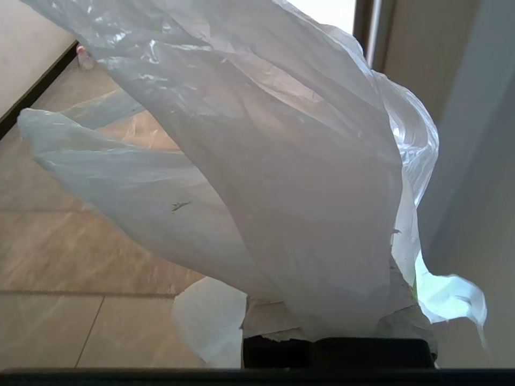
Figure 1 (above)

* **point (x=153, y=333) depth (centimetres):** 75.9
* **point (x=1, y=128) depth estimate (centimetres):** 129.9
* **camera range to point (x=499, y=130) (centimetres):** 34.6
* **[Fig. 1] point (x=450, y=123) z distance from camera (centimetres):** 38.0
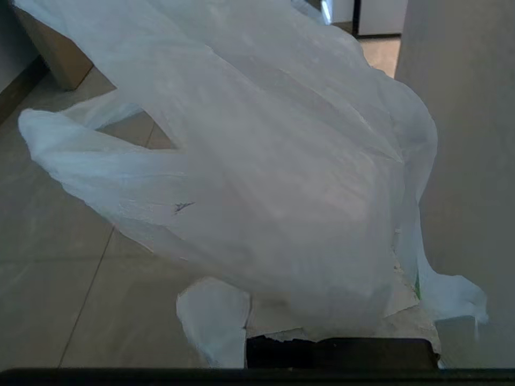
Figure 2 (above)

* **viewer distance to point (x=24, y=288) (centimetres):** 87.6
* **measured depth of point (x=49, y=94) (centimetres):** 150.9
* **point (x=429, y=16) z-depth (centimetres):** 39.8
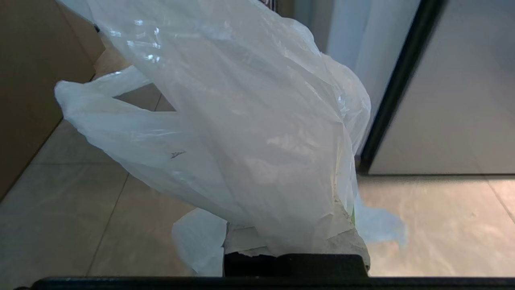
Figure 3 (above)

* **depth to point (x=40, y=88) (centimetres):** 101.4
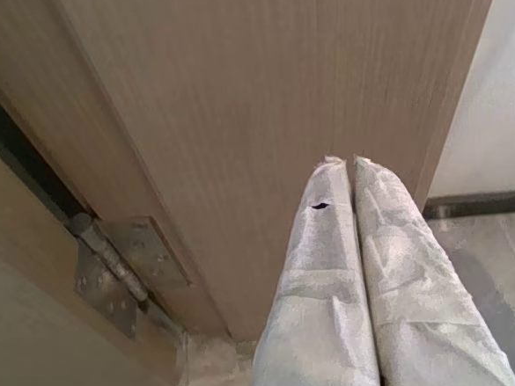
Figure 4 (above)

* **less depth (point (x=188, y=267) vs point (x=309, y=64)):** point (x=309, y=64)
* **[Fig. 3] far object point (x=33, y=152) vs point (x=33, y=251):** point (x=33, y=152)
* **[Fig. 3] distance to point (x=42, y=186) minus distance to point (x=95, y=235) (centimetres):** 12.6
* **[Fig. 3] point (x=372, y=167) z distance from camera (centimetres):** 81.7
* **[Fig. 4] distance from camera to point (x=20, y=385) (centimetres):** 59.8
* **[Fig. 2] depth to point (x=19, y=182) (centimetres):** 114.3
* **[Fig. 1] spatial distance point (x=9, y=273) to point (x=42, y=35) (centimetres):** 107.4
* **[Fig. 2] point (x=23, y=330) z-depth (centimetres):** 80.3
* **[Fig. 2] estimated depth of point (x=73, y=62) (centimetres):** 149.1
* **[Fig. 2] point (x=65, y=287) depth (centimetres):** 86.4
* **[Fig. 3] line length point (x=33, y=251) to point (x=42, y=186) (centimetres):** 24.5
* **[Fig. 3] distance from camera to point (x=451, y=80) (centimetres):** 57.3
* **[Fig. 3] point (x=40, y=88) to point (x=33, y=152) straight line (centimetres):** 25.8
